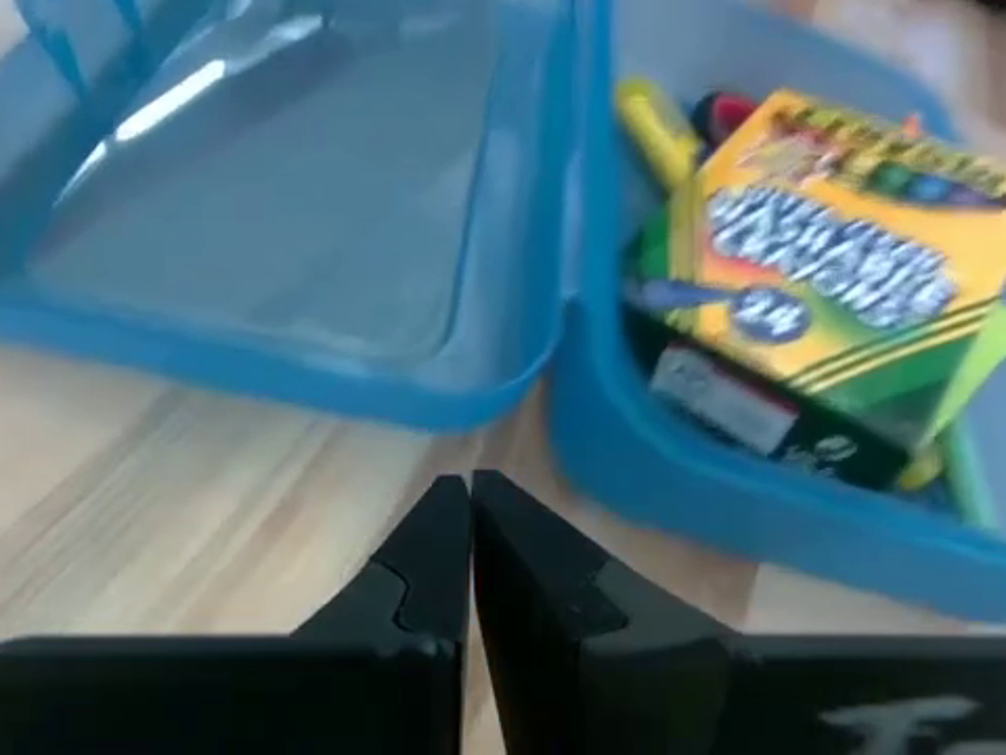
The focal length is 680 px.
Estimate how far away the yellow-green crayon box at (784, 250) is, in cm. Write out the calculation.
Real size ≈ 6.9 cm
Opposite edges: (677, 192), (966, 349)
Size in pixels = √((966 - 677)² + (349 - 192)²) = 329 px
Distance from the camera = focal length × real size / size in pixels = 680 × 6.9 / 329 = 14.3 cm
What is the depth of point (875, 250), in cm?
15.0
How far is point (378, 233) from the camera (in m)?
0.194
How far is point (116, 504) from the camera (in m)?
0.134
